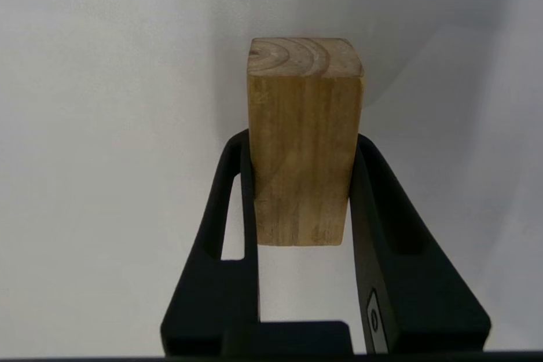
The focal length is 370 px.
- Does the light-wood block located at x=304, y=142 measure less than 50mm from side to side? Return JSON.
- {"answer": true}
- What's the real length of the light-wood block located at x=304, y=142, longest dimension? In mm, please. Return JSON.
- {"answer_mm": 67}
